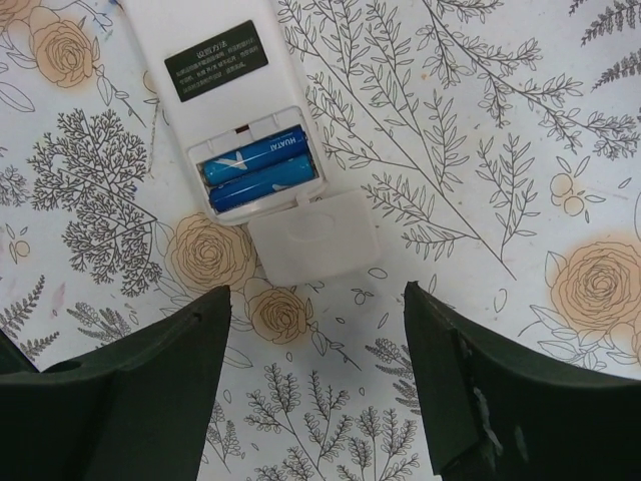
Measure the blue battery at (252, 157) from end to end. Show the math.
True size ≈ 4.3 cm
Edge pixels: (205, 175), (305, 138)
Apparent size = √((305 - 205)² + (175 - 138)²) = 107 px
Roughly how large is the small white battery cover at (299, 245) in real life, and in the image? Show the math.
True size ≈ 4.9 cm
Edge pixels: (259, 257), (372, 225)
Apparent size = √((372 - 259)² + (257 - 225)²) = 117 px
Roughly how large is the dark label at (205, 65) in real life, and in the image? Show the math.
True size ≈ 3.6 cm
Edge pixels: (173, 81), (259, 41)
Apparent size = √((259 - 173)² + (81 - 41)²) = 95 px
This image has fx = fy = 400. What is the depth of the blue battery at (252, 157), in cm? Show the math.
Distance from the camera = focal length × true size / apparent size = 400 × 4.3 / 107 = 16.1 cm
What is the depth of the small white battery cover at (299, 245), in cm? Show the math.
Distance from the camera = focal length × true size / apparent size = 400 × 4.9 / 117 = 16.8 cm
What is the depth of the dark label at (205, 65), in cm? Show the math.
Distance from the camera = focal length × true size / apparent size = 400 × 3.6 / 95 = 15.2 cm
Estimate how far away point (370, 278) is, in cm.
17.4
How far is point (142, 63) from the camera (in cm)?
16.5
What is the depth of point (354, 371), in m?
0.182
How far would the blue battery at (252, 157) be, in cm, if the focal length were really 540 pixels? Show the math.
Distance from the camera = focal length × true size / apparent size = 540 × 4.3 / 107 = 21.7 cm
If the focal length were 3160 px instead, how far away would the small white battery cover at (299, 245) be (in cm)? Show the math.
Distance from the camera = focal length × true size / apparent size = 3160 × 4.9 / 117 = 132.3 cm
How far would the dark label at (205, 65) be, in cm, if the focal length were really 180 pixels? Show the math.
Distance from the camera = focal length × true size / apparent size = 180 × 3.6 / 95 = 6.8 cm
